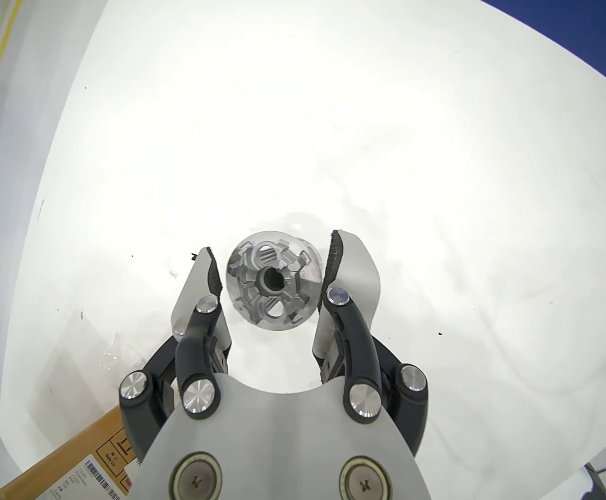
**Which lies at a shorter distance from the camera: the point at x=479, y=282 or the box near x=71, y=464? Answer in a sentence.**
The nearer to the camera, of the point at x=479, y=282 and the box near x=71, y=464, is the point at x=479, y=282.

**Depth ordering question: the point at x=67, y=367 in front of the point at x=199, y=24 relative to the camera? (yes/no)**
No

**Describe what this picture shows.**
A two-fingered gripper is positioned around a round, grey and clear object with a dark central hole on a white surface, with part of a cardboard box at the lower left.

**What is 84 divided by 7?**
84 divided by 7 is 12.

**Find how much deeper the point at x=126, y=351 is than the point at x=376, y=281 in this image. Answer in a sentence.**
Depth-wise, the point at x=126, y=351 exceeds the point at x=376, y=281 by 145 mm.

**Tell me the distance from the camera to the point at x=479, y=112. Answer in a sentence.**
The estimated depth of the point at x=479, y=112 from the camera is 135 mm.

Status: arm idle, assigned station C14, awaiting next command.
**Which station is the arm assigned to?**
C14

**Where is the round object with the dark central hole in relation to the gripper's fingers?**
Between the two fingers

